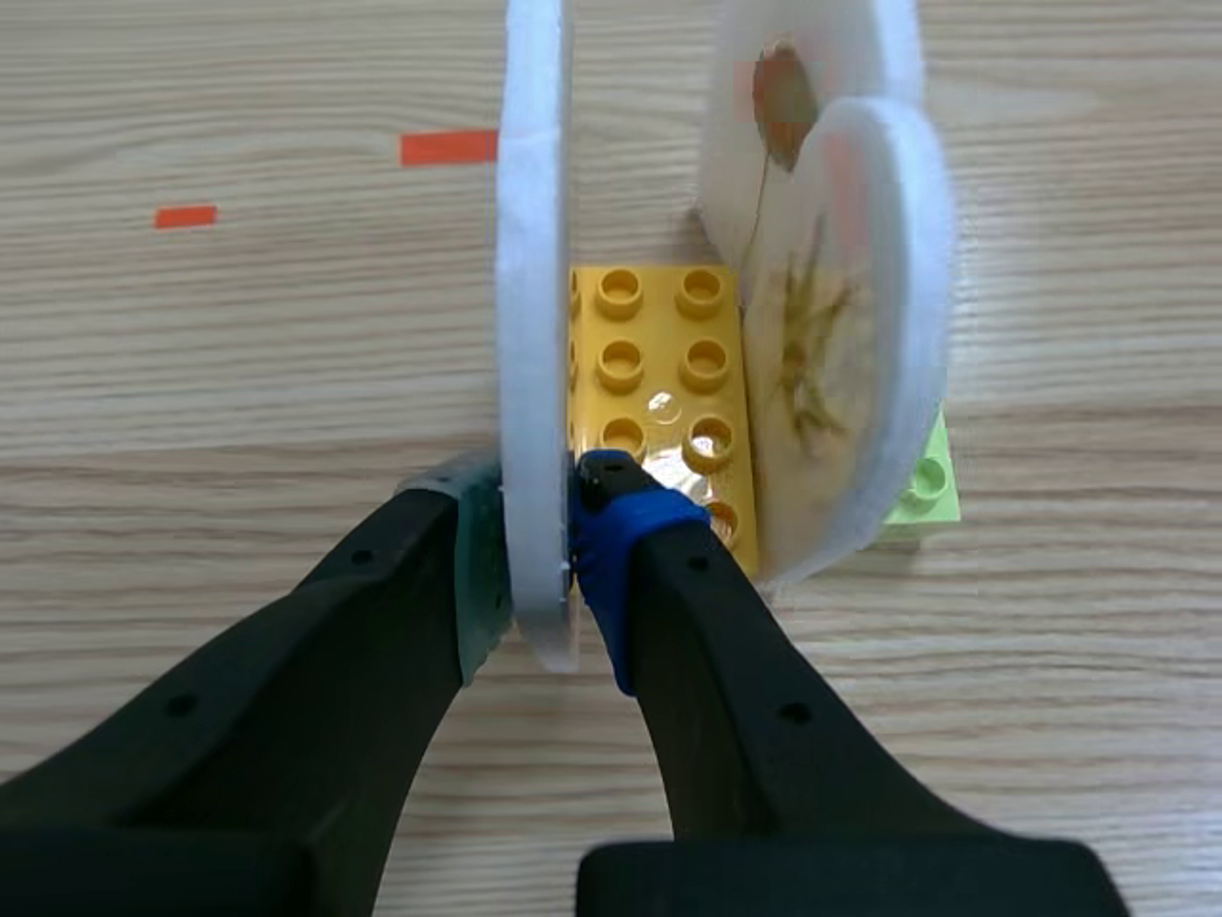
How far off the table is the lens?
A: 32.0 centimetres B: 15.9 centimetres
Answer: B
